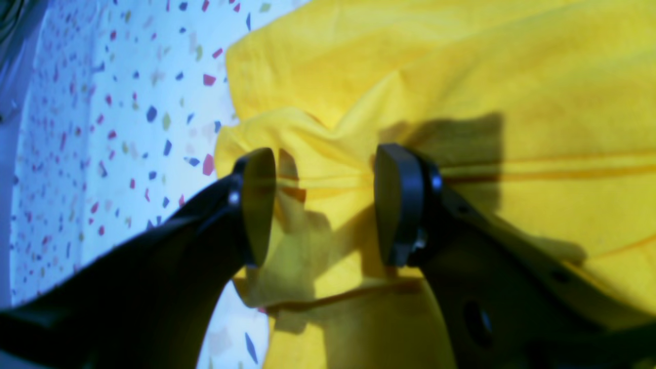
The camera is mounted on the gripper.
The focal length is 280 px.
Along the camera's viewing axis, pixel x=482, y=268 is 0.07 meters out.
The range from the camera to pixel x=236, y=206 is 0.08 meters.
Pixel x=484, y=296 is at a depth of 0.07 meters.
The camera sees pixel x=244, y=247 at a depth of 0.09 meters.
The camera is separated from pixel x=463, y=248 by 0.07 meters.
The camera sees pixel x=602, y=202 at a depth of 0.09 meters.
